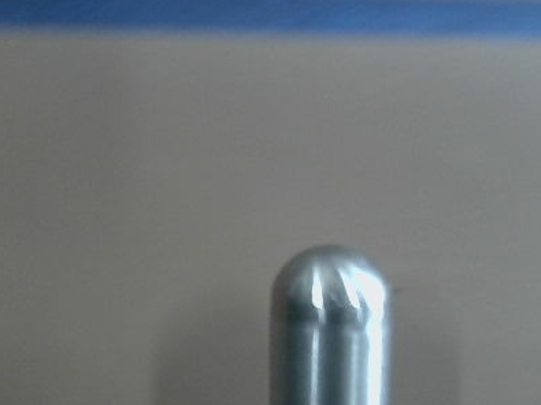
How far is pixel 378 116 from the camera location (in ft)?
0.48

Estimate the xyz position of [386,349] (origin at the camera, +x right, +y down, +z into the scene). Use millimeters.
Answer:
(27, 35, 149)

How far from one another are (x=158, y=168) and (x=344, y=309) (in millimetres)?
54

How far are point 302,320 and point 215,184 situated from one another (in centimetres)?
3.7

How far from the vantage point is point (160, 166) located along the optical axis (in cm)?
14.8

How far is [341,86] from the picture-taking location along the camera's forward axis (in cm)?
14.7

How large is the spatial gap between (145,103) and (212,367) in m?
0.06

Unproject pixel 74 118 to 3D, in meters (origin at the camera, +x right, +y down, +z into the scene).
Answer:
(-0.044, -0.019, 0.146)

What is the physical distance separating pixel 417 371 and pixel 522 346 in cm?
2.7

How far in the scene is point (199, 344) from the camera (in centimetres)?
15.2

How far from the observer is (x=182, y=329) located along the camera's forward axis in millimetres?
152

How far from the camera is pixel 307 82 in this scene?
14.6 cm

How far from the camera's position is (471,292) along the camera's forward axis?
153 mm

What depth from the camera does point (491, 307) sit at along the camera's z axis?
154 mm

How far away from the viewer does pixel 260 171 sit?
0.486 feet

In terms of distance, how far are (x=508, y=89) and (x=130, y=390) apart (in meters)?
0.12

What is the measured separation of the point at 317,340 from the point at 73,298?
0.192 ft

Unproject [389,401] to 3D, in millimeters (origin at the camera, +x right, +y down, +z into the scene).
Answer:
(29, 48, 153)
